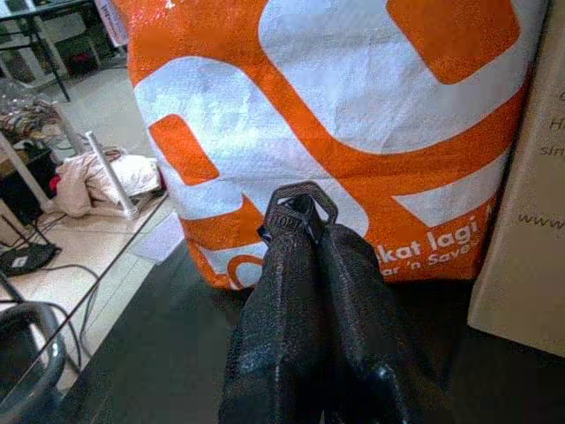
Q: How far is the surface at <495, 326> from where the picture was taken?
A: 10.5 in
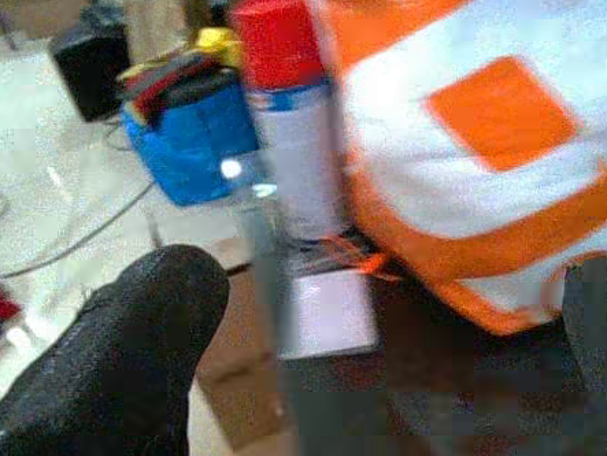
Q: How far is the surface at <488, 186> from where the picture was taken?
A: 11.4 in
